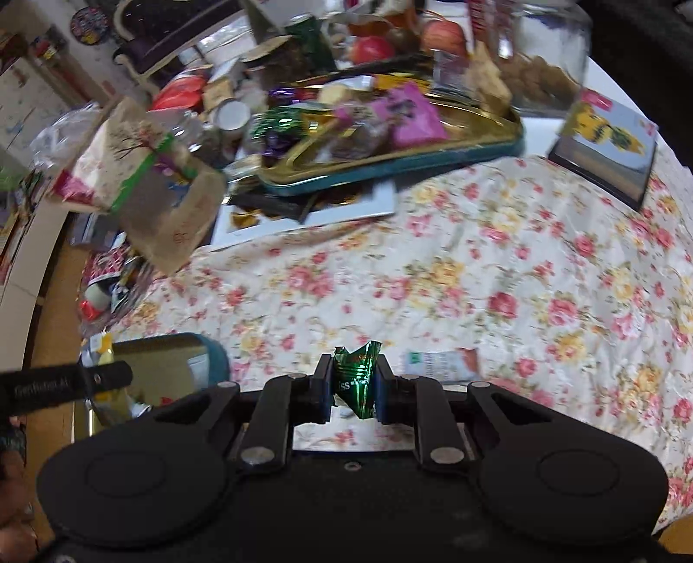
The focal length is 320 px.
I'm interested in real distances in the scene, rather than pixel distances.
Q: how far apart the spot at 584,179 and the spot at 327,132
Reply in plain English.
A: About 28.6 cm.
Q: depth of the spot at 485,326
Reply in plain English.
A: Somewhere near 25.0 cm.
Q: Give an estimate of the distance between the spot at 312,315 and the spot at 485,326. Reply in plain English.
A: Around 15.8 cm.
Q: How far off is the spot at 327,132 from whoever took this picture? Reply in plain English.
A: Somewhere near 31.5 cm.
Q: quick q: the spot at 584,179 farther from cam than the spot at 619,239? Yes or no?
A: yes
